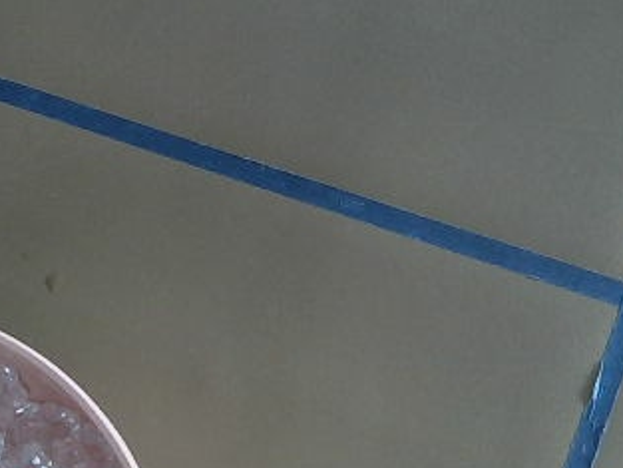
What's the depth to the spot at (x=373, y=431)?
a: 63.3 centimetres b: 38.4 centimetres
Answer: b
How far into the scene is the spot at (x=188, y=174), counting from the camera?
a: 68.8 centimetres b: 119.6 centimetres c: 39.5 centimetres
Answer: c
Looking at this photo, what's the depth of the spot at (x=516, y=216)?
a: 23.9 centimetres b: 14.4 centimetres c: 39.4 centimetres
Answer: c
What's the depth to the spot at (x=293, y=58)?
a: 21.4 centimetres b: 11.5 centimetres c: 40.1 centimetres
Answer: c
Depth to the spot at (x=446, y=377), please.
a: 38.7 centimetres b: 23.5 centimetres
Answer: a
